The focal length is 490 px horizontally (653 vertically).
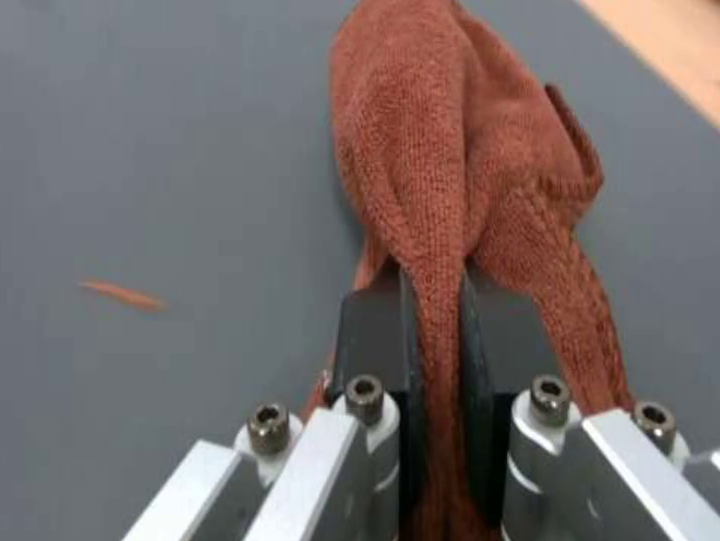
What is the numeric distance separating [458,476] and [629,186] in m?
0.153

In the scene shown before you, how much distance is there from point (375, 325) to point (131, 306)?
6.5 centimetres

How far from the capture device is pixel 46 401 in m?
0.109

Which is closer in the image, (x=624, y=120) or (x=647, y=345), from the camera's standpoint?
(x=647, y=345)

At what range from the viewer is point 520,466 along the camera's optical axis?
0.273 feet

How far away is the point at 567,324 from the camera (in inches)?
5.06

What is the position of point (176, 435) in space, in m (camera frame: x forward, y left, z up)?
(0.109, 0.040, -0.027)

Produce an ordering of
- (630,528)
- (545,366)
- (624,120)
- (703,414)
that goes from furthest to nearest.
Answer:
(624,120)
(703,414)
(545,366)
(630,528)

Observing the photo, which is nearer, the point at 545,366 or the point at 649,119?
the point at 545,366

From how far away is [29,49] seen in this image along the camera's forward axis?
18.7cm

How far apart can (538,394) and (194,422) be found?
75mm

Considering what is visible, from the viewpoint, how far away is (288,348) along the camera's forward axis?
0.420 feet

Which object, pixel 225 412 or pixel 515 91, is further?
pixel 515 91

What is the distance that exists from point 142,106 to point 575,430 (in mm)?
165

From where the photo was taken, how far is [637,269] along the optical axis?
173 millimetres

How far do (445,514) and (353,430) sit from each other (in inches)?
1.47

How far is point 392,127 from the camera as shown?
0.433ft

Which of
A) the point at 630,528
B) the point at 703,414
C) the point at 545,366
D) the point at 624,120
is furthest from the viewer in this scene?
the point at 624,120

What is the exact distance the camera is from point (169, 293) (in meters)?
0.131

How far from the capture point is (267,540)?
0.208 ft

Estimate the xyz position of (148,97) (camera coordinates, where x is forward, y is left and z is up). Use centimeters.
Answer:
(18.2, 7.7, 4.7)

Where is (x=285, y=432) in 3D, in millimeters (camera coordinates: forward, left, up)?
(86, 13, -21)

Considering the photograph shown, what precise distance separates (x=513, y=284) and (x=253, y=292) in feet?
0.236
